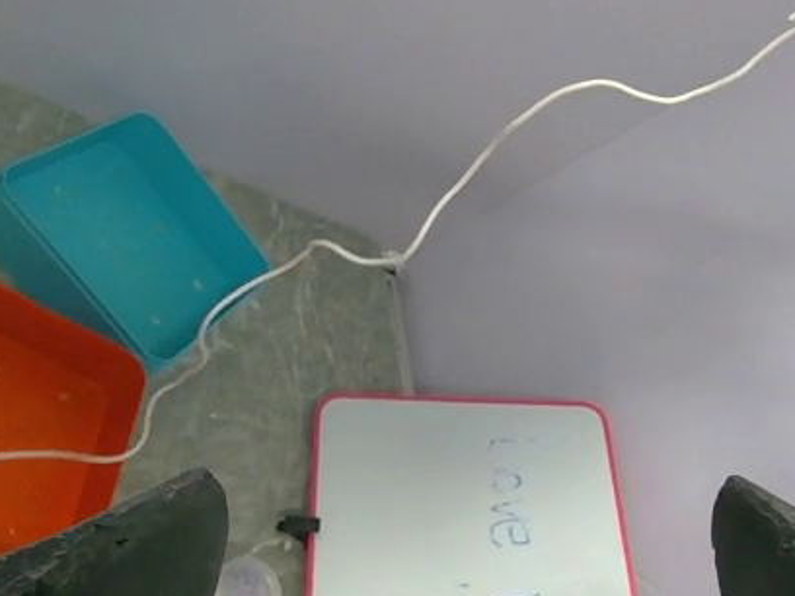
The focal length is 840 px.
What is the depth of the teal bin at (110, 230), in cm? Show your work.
True size ~ 19.1 cm
Edge pixels: (45, 152), (195, 334)
Size in the image = sqrt((195 - 45)**2 + (334 - 152)**2) = 236 px
Depth = focal length * true size / size in the image = 840 * 19.1 / 236 = 68.0 cm
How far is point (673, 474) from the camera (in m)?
0.833
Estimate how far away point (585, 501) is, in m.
0.825
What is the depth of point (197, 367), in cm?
75.4
